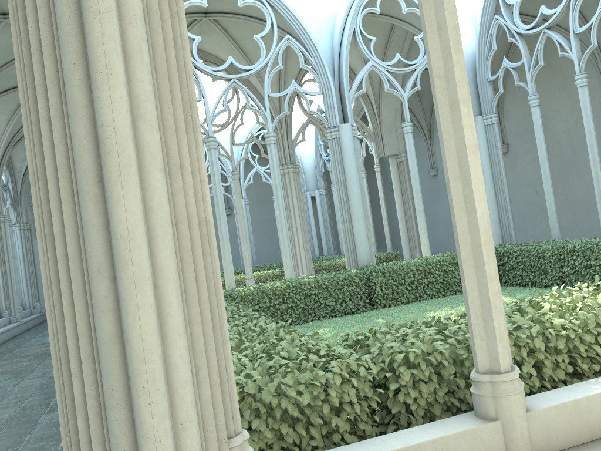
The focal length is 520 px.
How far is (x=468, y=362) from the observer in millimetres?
2952

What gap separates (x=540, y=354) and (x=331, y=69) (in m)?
9.81

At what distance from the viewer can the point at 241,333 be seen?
4249 mm

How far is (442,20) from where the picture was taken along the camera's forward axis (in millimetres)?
2636

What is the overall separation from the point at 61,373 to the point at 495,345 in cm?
197

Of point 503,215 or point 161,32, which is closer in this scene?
point 161,32

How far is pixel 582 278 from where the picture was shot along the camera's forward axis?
9222 mm

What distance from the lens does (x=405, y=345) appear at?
122 inches

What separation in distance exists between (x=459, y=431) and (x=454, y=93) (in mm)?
1649

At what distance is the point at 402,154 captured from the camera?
16915 millimetres

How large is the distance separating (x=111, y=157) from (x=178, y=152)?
32 centimetres

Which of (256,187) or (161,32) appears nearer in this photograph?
(161,32)

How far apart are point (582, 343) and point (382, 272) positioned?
735cm

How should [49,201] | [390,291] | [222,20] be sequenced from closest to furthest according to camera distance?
[49,201], [390,291], [222,20]

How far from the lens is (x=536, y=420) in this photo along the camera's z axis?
2.59 meters

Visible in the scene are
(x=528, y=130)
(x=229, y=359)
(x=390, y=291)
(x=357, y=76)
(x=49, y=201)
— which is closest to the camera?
(x=49, y=201)

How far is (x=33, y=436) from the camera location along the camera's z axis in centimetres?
539

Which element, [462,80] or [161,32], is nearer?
[161,32]

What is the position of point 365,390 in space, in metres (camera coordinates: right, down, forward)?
(0.35, 0.88, 2.78)

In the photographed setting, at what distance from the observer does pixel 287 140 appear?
52.7ft

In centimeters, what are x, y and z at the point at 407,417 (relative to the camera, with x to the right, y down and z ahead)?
(59, 106, 288)

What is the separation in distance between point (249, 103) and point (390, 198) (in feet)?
56.2

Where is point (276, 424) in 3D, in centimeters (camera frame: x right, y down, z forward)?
(-12, 102, 266)
